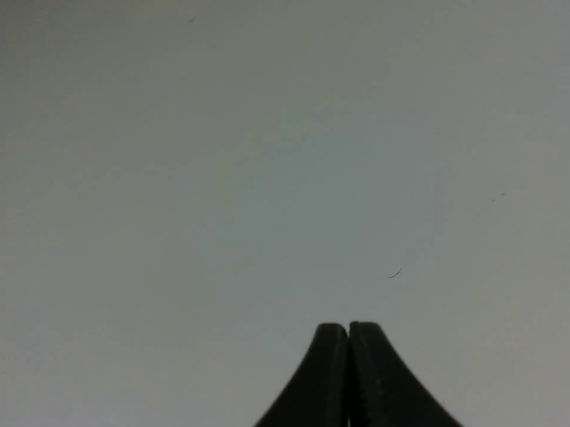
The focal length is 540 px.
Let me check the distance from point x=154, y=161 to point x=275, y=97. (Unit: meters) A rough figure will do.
0.09
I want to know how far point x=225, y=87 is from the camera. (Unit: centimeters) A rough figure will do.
36
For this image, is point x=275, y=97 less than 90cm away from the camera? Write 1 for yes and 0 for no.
1
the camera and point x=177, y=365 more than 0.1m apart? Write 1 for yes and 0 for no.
1
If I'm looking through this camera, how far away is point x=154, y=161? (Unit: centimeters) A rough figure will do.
36
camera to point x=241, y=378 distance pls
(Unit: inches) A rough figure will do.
13
